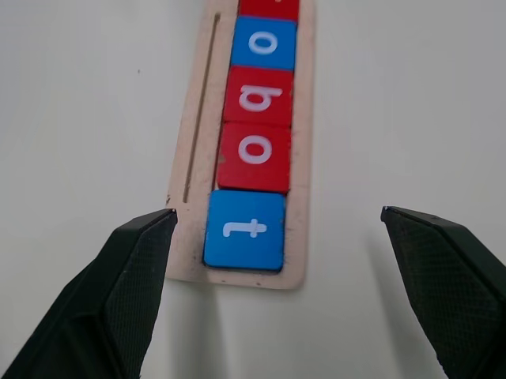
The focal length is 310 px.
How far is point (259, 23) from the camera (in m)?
0.168
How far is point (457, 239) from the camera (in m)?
0.071
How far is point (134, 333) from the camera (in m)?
0.069
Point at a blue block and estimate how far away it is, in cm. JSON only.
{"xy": [245, 233], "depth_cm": 12.9}
